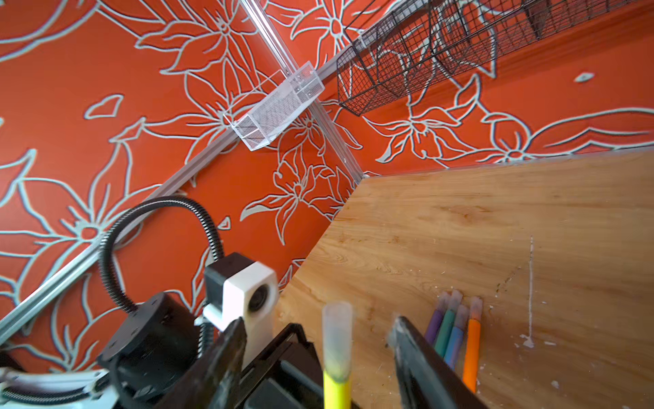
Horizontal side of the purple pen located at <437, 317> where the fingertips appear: left
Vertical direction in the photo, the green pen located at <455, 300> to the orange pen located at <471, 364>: down.
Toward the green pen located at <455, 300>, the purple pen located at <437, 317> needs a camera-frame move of 0.03 m to the right, 0.02 m up and 0.01 m forward.
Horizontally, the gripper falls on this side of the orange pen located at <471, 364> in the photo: left
